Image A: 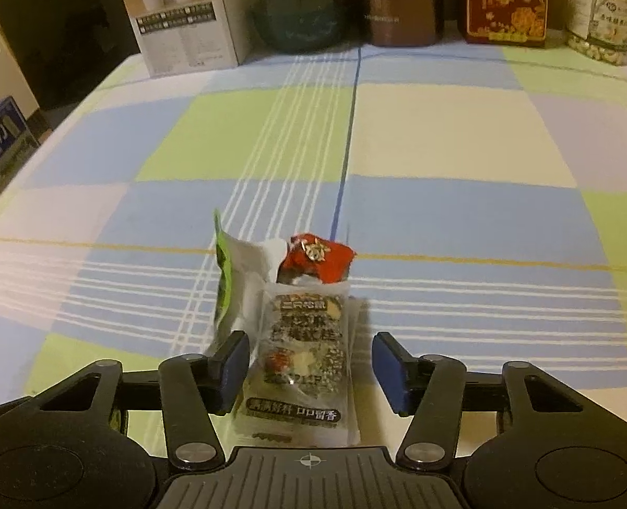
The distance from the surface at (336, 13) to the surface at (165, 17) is 205 millimetres.
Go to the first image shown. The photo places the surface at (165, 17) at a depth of 380 millimetres.
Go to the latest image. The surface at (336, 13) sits 393 millimetres from the camera.
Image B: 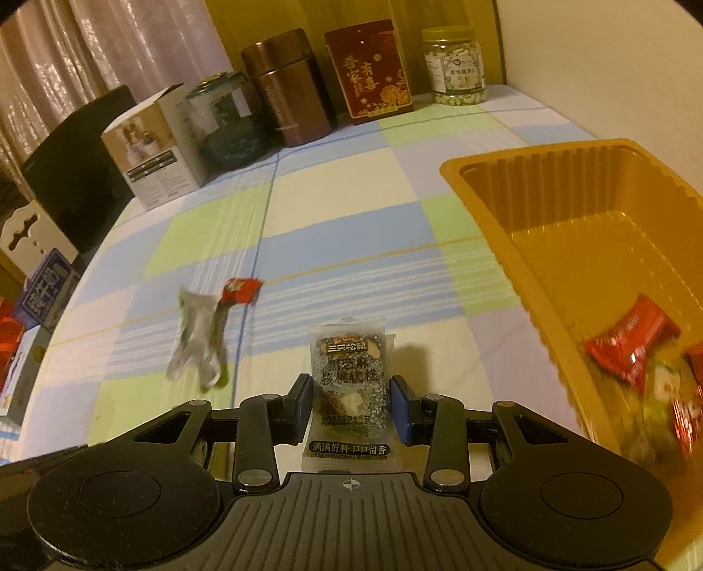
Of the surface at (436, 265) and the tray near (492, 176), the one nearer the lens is the tray near (492, 176).
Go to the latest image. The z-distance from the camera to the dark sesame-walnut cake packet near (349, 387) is 134 millimetres.
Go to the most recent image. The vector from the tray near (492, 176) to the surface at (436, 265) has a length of 83 millimetres.
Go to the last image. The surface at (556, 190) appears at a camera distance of 221 millimetres.
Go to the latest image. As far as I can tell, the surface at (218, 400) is 224 millimetres from the camera.
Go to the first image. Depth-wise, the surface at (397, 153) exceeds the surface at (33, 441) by 228 millimetres.
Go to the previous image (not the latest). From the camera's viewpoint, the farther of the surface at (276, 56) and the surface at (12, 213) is the surface at (276, 56).
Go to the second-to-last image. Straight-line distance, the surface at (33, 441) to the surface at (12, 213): 377 millimetres.
